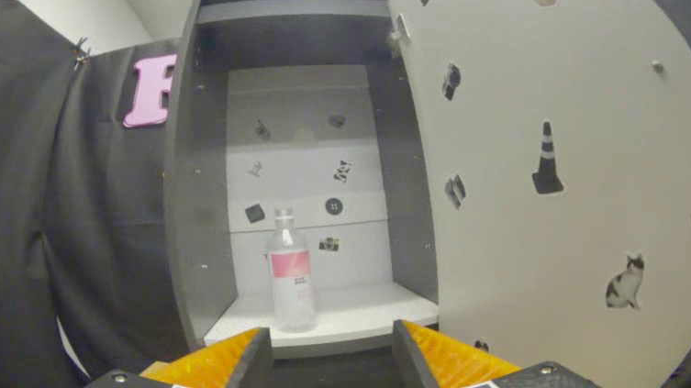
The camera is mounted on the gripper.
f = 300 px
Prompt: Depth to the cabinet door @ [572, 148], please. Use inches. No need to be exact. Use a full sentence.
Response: The estimated depth of the cabinet door @ [572, 148] from the camera is 7 in.

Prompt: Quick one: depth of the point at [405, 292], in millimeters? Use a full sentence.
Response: Along the camera's viewing axis, the point at [405, 292] is 565 mm out.

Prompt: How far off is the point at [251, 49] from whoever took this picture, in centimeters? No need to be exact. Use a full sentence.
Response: The point at [251, 49] appears at a camera distance of 57 cm.

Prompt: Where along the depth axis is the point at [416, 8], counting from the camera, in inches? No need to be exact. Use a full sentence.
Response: The camera is separated from the point at [416, 8] by 14 in.

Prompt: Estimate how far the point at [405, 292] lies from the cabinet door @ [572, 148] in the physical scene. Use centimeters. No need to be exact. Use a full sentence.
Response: The Euclidean distance from the cabinet door @ [572, 148] to the point at [405, 292] measures 48 cm.

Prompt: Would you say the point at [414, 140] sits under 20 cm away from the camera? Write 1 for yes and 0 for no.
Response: 0

